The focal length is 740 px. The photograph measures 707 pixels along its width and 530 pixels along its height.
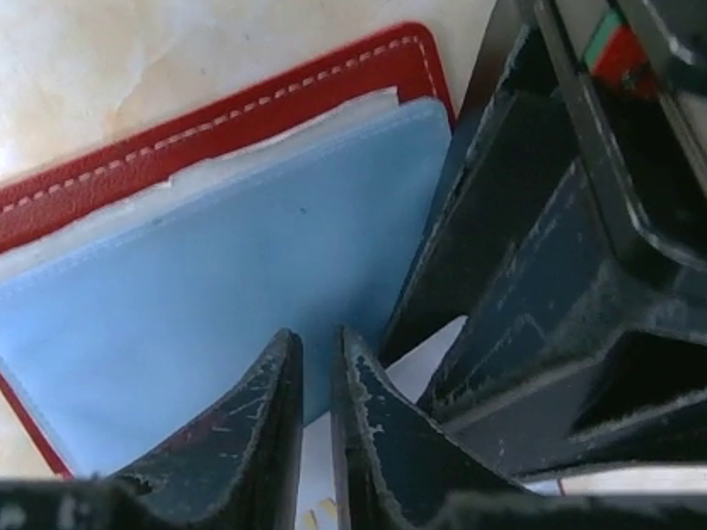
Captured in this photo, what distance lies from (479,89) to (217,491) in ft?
0.286

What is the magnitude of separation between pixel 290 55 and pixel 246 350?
2.33 inches

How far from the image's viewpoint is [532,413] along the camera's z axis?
112 millimetres

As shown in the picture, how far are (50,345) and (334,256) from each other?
56 millimetres

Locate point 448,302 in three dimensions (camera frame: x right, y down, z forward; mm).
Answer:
(19, 7, 148)

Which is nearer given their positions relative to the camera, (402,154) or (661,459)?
(661,459)

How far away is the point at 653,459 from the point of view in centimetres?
11.8

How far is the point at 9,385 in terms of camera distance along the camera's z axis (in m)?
0.140

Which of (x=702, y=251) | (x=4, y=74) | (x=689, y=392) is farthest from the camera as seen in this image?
(x=4, y=74)

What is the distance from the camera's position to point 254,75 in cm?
13.7

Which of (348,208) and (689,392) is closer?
(689,392)

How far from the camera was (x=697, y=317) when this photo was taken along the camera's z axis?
0.072m

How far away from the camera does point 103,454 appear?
0.150 meters

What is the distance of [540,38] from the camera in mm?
114

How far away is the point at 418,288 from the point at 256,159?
4.0 cm

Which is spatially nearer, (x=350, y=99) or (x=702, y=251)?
(x=702, y=251)

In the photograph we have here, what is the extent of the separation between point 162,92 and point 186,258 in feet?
0.101

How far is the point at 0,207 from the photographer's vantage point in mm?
131

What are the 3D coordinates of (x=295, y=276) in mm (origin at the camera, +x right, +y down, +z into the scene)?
(-12, 2, 147)

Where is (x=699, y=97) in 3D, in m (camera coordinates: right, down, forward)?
(0.035, -0.017, 0.074)

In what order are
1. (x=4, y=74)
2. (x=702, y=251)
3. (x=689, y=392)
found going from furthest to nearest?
1. (x=4, y=74)
2. (x=689, y=392)
3. (x=702, y=251)

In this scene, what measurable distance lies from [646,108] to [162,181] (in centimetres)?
8.5

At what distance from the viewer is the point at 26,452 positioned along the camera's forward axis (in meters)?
0.153
